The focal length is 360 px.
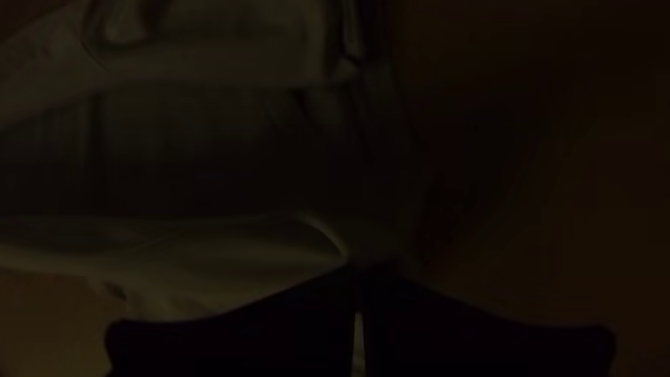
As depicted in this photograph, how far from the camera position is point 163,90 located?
0.683 feet

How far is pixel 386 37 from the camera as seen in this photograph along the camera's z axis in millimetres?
194

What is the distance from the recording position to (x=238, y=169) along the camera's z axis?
0.573 feet

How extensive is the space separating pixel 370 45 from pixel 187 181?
124mm

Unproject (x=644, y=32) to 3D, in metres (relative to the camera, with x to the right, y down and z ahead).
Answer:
(0.218, -0.111, 0.168)

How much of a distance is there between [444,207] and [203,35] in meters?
0.17

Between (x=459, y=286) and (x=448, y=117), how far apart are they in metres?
0.10

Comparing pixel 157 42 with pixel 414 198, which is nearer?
pixel 414 198

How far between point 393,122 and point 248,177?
83 millimetres

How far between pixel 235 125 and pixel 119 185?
3.25 inches

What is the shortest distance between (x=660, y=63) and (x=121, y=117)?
384 mm

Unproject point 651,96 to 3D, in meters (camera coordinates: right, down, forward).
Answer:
(0.216, -0.063, 0.171)

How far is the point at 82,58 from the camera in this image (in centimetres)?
20.9

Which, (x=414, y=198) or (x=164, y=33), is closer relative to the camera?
(x=414, y=198)

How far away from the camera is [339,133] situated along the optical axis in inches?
6.63

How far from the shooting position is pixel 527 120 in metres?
0.19

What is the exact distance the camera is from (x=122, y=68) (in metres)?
0.21

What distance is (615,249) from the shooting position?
0.598ft

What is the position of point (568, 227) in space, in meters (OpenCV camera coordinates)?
(0.142, 0.025, 0.187)

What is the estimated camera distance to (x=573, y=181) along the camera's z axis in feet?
0.61
